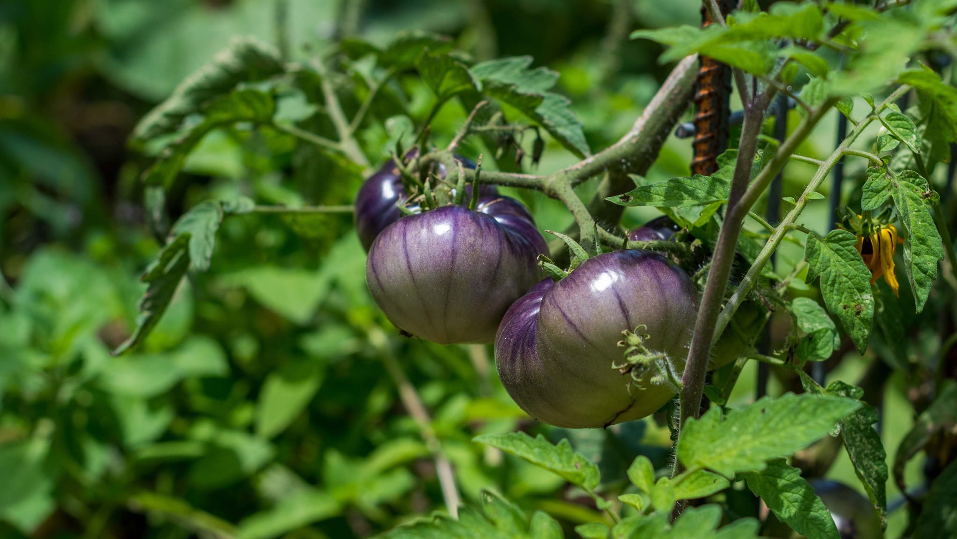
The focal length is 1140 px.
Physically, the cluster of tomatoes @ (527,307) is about 140 mm in length.
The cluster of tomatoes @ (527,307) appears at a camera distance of 441 mm.
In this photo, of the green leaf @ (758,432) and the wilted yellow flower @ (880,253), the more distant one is the wilted yellow flower.
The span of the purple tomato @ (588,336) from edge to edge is 78 mm.
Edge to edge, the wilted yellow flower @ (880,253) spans 18 mm.
